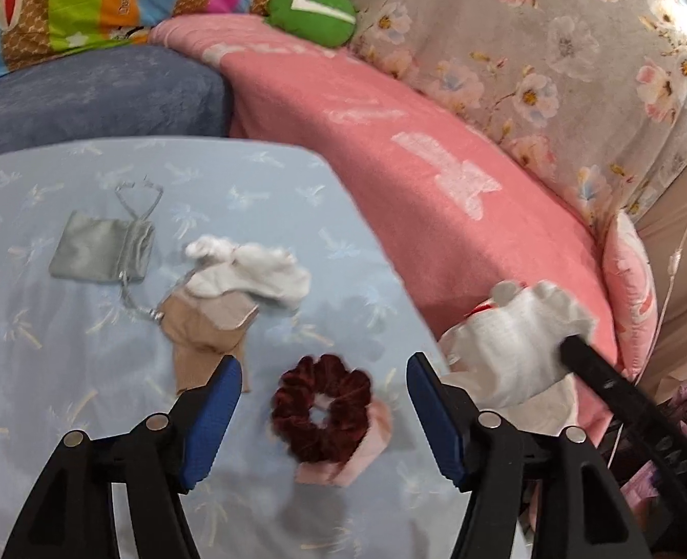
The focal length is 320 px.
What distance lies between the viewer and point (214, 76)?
559 millimetres

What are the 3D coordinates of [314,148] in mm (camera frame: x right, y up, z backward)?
(-49, 228, -518)

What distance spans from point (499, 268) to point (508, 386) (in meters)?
0.338

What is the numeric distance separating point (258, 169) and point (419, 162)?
265 millimetres

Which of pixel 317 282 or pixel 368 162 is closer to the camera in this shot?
pixel 317 282

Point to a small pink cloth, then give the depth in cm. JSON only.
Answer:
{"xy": [359, 460], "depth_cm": 20.6}

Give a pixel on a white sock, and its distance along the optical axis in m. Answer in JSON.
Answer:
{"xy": [252, 270], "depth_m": 0.227}

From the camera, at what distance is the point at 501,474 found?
0.183ft

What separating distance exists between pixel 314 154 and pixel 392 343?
325 mm

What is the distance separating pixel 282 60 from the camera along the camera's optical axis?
0.601 m

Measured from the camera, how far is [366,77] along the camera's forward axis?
2.596 feet

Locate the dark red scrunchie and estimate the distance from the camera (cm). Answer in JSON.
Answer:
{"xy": [322, 407], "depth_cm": 22.8}

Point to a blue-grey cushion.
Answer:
(78,101)

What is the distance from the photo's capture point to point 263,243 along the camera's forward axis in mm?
308

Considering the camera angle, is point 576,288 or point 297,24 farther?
point 297,24

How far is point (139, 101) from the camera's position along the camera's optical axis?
17.18 inches

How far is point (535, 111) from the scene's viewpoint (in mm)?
757

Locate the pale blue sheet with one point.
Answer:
(11, 352)

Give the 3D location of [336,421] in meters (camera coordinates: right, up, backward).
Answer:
(-0.004, -0.105, -0.216)

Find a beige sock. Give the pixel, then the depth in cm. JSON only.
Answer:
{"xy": [206, 337], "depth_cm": 20.8}

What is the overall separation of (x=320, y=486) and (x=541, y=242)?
2.004 feet

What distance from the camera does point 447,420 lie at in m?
0.079

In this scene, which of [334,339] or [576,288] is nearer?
[334,339]
